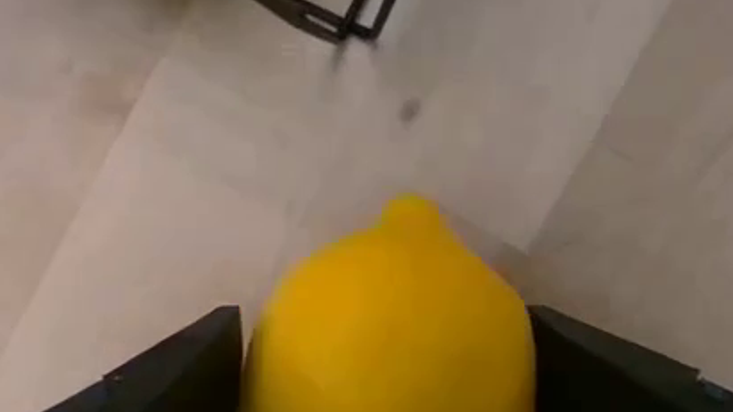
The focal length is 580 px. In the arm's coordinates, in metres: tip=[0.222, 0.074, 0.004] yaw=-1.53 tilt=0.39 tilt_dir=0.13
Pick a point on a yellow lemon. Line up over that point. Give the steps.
Yellow lemon: at (389, 359)
Where the gripper would land: (382, 341)
Offset right in the image ~ 0.000 m
Offset up in the image ~ 0.001 m
Image right, in the arm's axes = (cos(yaw), sin(yaw)) = (cos(-1.53), sin(-1.53)) = (0.041, -0.999)
Image up, in the arm's axes = (-sin(yaw), cos(yaw)) = (0.999, 0.041)
Move = offset right * image right + offset up * image up = 0.000 * (0.041, -0.999) + 0.001 * (0.999, 0.041) = (0.001, 0.000) m
Goal = tip + move = (0.222, 0.074) + (0.001, 0.000) = (0.223, 0.074) m
Distance to move = sqrt(0.001**2 + 0.000**2) = 0.001 m
Lined up before the move (within 0.02 m)? 0.001 < 0.02, so yes
